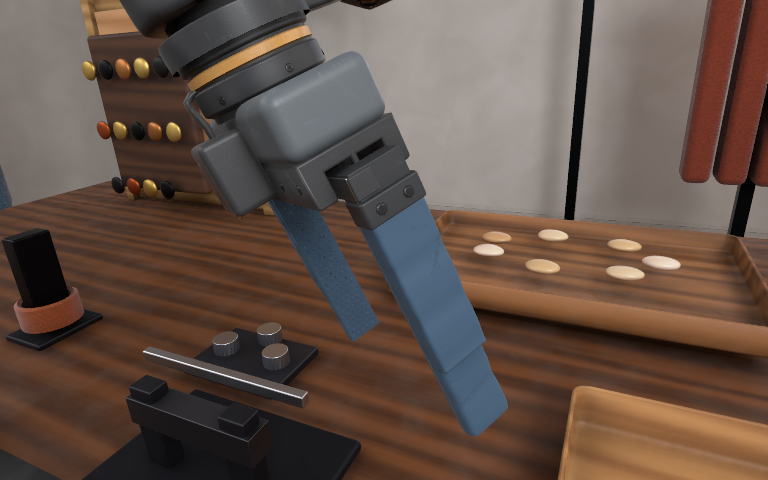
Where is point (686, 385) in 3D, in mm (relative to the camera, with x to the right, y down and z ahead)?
(340, 163, 544)

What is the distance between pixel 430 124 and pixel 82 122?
8.696 ft

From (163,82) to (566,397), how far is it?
1.041 meters

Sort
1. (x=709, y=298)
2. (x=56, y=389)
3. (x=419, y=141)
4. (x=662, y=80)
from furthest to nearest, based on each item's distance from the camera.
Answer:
(x=419, y=141) > (x=662, y=80) > (x=709, y=298) > (x=56, y=389)

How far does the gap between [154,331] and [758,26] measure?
210.5cm

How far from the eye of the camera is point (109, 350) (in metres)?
0.670

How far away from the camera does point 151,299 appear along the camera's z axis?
2.660 feet

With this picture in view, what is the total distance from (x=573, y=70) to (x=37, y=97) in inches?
141.44

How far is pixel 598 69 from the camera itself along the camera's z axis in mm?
2813

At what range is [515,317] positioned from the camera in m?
0.699

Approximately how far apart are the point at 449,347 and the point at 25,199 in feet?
13.445

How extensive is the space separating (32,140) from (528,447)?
158.38 inches

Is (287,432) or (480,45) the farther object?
(480,45)

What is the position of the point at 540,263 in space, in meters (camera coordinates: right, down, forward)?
(0.229, 0.034, 0.710)

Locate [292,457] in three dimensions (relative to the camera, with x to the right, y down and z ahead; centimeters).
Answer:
(-8.6, 20.5, 45.6)

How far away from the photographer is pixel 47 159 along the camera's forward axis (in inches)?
137.90

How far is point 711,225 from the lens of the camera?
2840 millimetres

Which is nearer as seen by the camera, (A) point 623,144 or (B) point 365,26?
(A) point 623,144

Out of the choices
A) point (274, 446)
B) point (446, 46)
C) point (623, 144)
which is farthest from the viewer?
point (446, 46)

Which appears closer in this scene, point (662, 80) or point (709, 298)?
point (709, 298)

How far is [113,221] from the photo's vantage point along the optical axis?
1.238 metres

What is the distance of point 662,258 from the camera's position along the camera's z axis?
0.703m

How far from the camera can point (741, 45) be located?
1.759 metres
